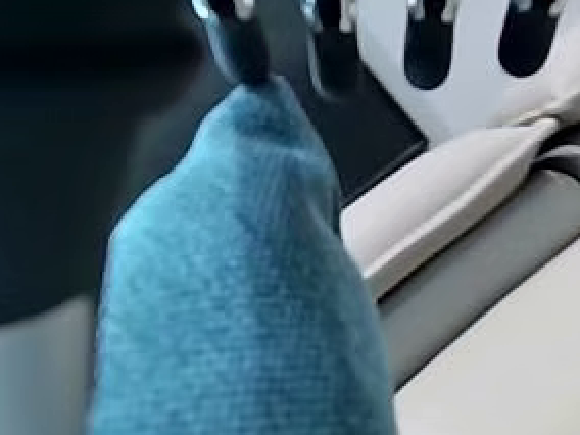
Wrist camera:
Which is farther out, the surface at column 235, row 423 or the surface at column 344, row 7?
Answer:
The surface at column 344, row 7
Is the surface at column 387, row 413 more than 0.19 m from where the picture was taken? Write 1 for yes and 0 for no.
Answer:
0
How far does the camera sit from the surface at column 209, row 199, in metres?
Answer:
0.12 m
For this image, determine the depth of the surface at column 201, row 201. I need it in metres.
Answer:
0.12 m
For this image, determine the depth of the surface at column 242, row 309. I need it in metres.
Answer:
0.11 m
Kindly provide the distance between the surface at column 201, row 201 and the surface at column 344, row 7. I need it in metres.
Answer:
0.06 m
